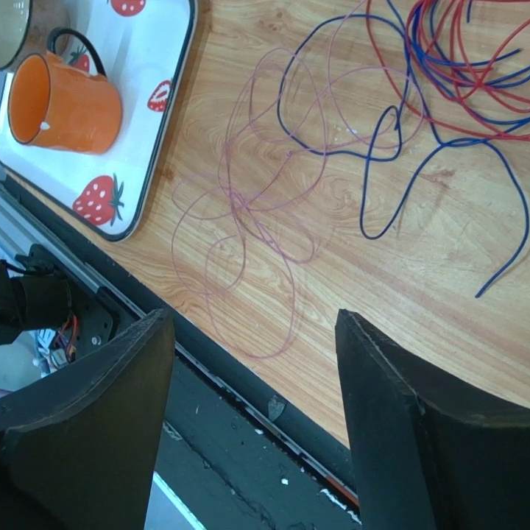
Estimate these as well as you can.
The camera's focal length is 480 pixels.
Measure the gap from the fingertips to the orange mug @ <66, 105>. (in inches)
15.6 in
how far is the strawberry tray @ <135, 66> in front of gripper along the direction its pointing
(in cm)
39.5 cm
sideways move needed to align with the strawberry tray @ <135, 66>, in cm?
left by 12.6 cm
